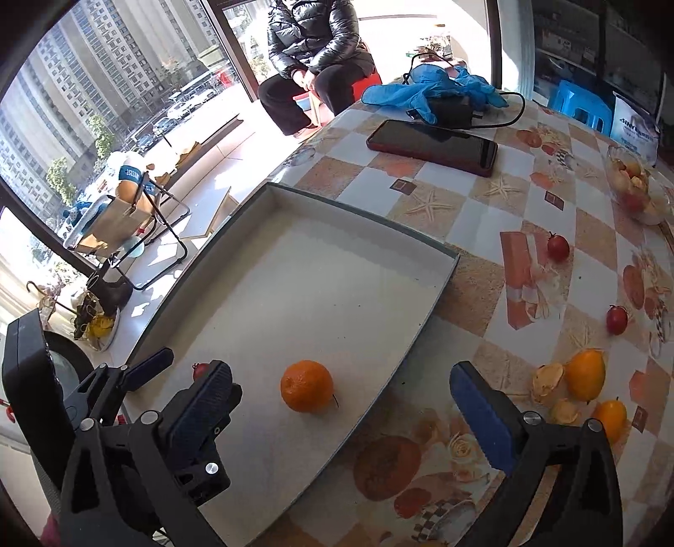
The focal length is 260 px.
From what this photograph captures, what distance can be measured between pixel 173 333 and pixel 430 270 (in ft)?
0.839

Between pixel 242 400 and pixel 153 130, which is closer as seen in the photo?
pixel 242 400

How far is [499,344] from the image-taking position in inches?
6.29

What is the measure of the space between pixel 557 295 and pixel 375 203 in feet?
0.630

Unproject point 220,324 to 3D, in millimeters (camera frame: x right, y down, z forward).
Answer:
(-110, 34, 221)

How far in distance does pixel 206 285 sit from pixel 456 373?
24.1cm

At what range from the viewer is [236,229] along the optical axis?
0.808ft

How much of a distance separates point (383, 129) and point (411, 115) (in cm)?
6.4

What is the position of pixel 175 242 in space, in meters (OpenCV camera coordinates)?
(-0.910, -0.253, 1.213)

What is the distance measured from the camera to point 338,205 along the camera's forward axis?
0.701 ft

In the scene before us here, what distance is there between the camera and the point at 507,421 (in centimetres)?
6.1

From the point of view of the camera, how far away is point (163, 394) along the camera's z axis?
0.201 metres

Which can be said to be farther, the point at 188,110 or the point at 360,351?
the point at 188,110

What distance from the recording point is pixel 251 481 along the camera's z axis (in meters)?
0.150

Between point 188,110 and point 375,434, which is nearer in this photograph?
point 375,434

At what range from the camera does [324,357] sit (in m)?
0.187

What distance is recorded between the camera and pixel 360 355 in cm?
18.2

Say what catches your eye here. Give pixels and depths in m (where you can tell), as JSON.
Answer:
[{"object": "tomato", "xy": [200, 370]}, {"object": "orange", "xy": [306, 386], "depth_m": 0.149}, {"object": "tray floor", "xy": [295, 274], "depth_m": 0.228}, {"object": "person", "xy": [316, 55]}, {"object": "phone", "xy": [432, 145], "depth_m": 0.263}]
